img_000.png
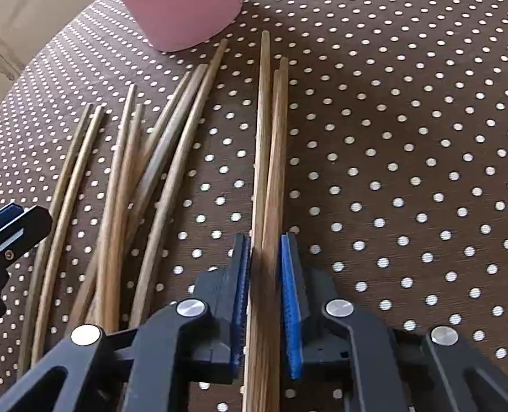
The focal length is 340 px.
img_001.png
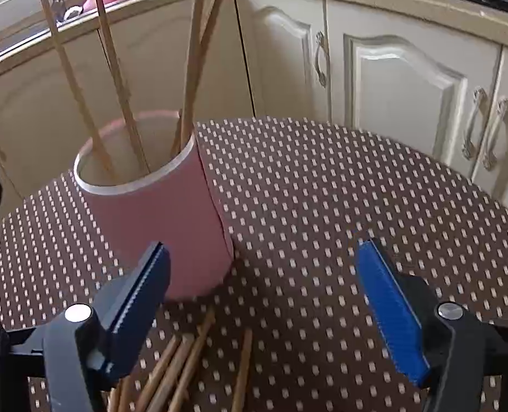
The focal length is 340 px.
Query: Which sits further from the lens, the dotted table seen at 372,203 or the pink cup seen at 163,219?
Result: The dotted table.
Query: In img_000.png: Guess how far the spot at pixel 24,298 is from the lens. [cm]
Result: 17.4 centimeters.
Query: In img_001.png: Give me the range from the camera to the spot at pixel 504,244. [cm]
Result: 22.1 centimeters.
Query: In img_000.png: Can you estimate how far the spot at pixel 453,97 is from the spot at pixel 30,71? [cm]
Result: 41.5 centimeters.
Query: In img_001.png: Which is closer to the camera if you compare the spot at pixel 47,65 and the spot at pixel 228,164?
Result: The spot at pixel 228,164.
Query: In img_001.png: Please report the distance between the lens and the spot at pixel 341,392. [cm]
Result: 18.0 centimeters.
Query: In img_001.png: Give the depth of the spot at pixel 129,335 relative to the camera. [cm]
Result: 8.0 centimeters.
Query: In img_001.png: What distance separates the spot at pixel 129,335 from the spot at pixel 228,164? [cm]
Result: 27.8 centimeters.
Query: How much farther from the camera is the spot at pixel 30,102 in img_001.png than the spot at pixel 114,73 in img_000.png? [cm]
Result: 52.3 centimeters.
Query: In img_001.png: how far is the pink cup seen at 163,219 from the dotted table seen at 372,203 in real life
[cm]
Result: 17.8 centimeters.
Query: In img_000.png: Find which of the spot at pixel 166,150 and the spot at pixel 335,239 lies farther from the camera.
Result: The spot at pixel 166,150.
